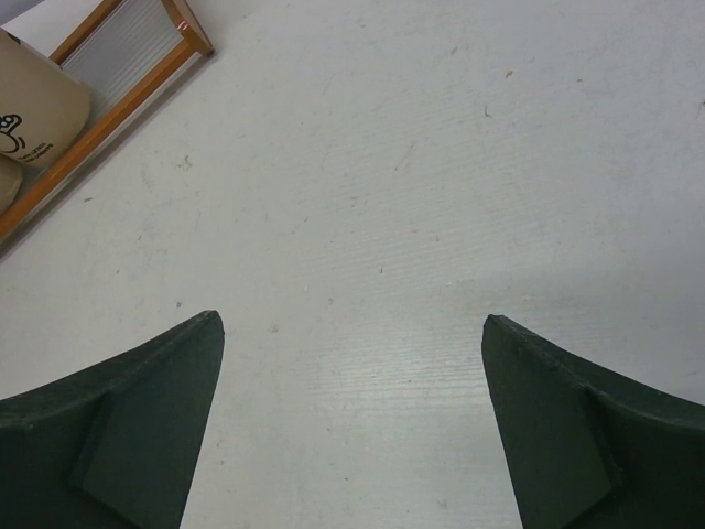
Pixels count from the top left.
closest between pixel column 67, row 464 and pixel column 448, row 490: Pixel column 67, row 464
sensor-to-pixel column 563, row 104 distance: 27.3 cm
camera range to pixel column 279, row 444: 28.8 cm
